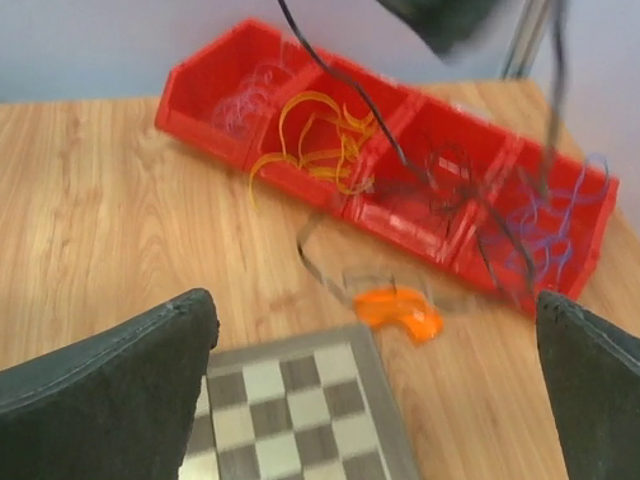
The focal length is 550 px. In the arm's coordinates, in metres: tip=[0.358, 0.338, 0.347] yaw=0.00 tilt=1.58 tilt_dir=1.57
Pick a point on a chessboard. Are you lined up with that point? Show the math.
Chessboard: pixel (300, 479)
Spot straight below the gripper: below the image
Offset right in the image ≈ -0.012 m
Offset up in the image ≈ 0.044 m
Image right, in the arm's axes = (cos(yaw), sin(yaw)) = (cos(0.00), sin(0.00)) = (1.000, 0.000)
Image up, in the arm's axes = (-sin(yaw), cos(yaw)) = (0.000, 1.000)
Move = offset right × image right + offset up × image up = -0.012 × (1.000, 0.000) + 0.044 × (0.000, 1.000) = (-0.012, 0.044) m
New position = tip + move = (0.358, 0.338) + (-0.012, 0.044) = (0.346, 0.382) m
Distance to move = √((-0.012)² + 0.044²) = 0.046 m
Lined up (within 0.02 m)? 0.046 ≥ 0.02, so no
